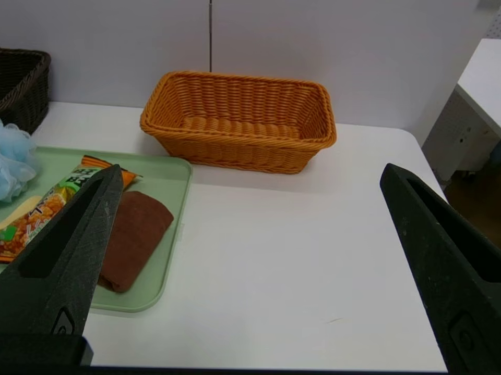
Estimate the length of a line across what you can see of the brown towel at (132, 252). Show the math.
Real size ≈ 12.1 cm
Opposite edges: (121, 292), (150, 197)
Size in pixels = √((150 − 121)² + (292 − 197)²) = 99 px
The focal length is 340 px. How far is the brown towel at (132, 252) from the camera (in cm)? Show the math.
Distance from the camera = focal length × real size ÷ size in pixels = 340 × 12.1 ÷ 99 = 41.6 cm
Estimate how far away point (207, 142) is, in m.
0.515
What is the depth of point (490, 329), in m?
0.066
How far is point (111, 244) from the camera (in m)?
0.379
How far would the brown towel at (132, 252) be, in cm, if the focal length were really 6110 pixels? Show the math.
Distance from the camera = focal length × real size ÷ size in pixels = 6110 × 12.1 ÷ 99 = 746.8 cm
